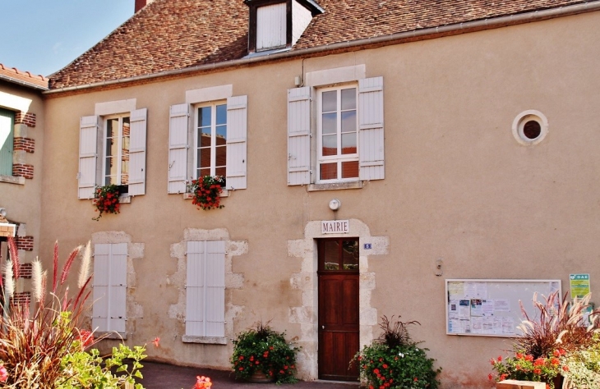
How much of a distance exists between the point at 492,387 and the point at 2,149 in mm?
8126

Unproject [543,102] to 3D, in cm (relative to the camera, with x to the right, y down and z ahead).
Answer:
(291, -110, 817)

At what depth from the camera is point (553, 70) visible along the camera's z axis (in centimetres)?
814

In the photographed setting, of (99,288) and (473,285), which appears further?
(99,288)

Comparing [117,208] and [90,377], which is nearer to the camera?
[90,377]

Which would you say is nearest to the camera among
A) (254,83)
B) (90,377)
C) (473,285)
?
(90,377)

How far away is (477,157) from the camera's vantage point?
8461mm

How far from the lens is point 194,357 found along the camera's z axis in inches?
394

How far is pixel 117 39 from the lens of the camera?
41.3 ft

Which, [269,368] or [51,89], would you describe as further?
[51,89]

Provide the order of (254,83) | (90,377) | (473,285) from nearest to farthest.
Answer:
(90,377) < (473,285) < (254,83)

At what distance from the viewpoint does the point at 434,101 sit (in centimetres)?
877

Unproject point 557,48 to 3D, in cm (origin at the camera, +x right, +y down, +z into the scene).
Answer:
(306, -174, 813)

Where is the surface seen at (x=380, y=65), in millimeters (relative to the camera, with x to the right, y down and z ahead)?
(1083, -1732, 9172)

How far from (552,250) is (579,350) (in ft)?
6.79

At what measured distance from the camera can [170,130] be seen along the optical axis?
10516 millimetres

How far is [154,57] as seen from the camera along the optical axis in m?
11.3

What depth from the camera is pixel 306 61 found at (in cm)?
972

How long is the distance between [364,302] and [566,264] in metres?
2.53

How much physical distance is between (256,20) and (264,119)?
1.62 metres

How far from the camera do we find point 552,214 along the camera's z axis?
8.00m

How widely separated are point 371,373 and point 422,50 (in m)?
4.15

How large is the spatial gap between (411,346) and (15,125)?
7279 mm
